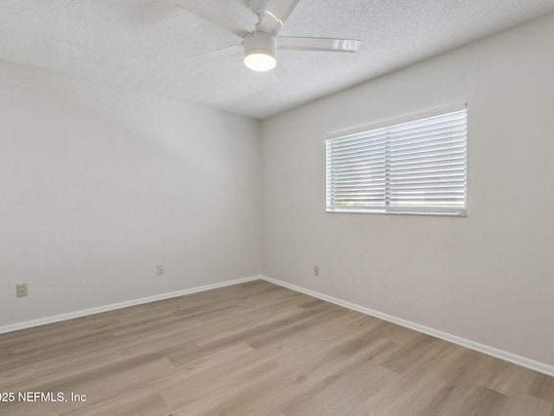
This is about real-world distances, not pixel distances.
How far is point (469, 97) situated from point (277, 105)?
2271mm

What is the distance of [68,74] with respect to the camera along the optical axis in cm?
302

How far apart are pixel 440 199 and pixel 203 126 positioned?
10.1ft

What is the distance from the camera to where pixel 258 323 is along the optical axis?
9.33 feet

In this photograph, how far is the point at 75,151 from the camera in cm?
309

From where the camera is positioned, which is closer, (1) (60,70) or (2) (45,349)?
(2) (45,349)

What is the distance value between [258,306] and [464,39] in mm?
3202

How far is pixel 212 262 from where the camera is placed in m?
4.07

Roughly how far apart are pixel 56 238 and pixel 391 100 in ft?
11.9

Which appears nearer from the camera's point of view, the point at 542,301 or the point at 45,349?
the point at 542,301

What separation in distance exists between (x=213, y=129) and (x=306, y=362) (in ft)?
10.5

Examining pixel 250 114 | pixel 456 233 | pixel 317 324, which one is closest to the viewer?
pixel 456 233

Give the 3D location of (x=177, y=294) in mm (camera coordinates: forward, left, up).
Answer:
(3746, 1267, -1114)

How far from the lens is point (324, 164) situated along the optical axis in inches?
140

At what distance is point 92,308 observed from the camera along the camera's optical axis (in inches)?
125

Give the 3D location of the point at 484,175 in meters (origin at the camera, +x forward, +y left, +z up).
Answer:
(2.18, -1.64, 0.25)

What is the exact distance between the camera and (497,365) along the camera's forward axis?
2.00m

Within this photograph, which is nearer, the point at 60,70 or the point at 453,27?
the point at 453,27

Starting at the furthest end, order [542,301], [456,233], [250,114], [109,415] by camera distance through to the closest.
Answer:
[250,114] > [456,233] > [542,301] > [109,415]

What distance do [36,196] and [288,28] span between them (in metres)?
2.81

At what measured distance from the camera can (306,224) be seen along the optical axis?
381 centimetres

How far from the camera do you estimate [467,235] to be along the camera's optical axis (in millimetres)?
2283

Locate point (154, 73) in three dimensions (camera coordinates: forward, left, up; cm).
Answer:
(295, 123, 135)
